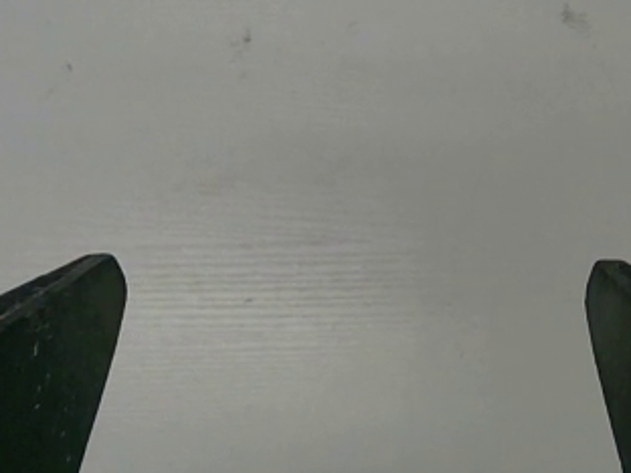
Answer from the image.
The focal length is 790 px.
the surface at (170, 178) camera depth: 41.6 centimeters
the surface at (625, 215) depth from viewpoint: 42.7 centimeters
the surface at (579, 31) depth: 44.8 centimeters
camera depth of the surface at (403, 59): 43.7 centimeters
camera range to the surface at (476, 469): 39.5 centimeters
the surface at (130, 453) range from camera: 38.7 centimeters
